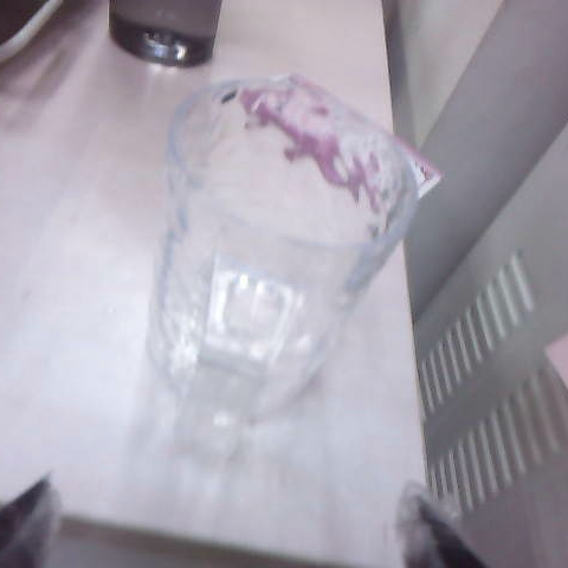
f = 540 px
With respect to the gripper tips, the lateral displacement of the mug at (275, 285) is 0.8cm right.
The along-axis distance from the fingertips to the mug at (275, 285) works out to 6.5cm.
